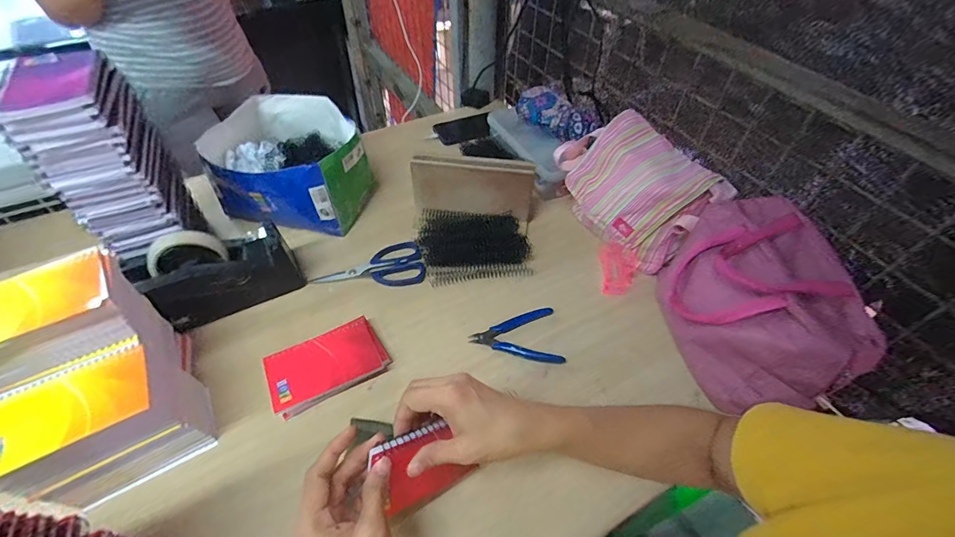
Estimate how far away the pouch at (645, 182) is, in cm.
64.7
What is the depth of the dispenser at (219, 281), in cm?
55.2
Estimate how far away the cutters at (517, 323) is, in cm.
56.9
